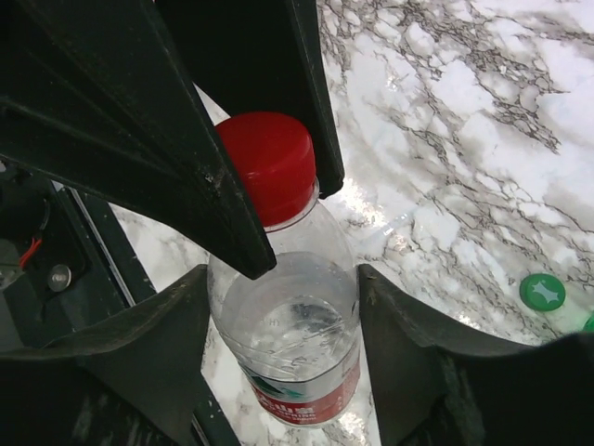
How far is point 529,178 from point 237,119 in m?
0.30

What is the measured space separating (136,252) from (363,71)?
0.30m

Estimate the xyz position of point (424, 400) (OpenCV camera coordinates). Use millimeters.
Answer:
(25, 35, 71)

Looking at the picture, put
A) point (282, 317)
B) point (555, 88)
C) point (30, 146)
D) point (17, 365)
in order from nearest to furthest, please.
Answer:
point (17, 365) → point (30, 146) → point (282, 317) → point (555, 88)

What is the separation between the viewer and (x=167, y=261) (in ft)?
1.24

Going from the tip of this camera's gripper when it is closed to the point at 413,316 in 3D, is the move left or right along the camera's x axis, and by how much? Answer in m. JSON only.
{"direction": "right", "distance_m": 0.034}

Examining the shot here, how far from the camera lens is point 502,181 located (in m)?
0.32

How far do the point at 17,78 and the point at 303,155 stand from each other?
6.1 cm

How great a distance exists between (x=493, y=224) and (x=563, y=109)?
12.0cm

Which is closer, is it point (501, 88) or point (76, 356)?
point (76, 356)

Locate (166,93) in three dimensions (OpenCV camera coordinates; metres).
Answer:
(-0.022, -0.022, 0.061)

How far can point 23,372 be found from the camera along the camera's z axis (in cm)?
4.7

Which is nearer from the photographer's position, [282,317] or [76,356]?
[76,356]

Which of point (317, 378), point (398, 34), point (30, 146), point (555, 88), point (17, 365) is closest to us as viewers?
point (17, 365)

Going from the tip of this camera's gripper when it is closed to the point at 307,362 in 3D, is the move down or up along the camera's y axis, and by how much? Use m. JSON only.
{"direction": "down", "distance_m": 0.029}

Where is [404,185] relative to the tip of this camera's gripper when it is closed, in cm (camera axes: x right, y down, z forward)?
(10.2, -5.6, 18.5)

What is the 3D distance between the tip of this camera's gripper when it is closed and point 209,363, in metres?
0.24

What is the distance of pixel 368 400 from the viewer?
30.7cm

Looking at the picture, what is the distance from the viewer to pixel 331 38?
0.38 meters

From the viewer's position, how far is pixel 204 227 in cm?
9.1

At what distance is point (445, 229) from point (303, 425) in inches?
8.42

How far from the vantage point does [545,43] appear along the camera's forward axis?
1.078ft

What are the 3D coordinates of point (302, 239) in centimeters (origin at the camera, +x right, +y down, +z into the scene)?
(0.1, 0.4, 10.7)

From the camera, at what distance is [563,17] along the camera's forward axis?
0.33 m

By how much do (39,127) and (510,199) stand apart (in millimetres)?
331

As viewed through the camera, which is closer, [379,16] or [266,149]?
[266,149]

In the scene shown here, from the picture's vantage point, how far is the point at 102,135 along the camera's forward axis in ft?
0.24
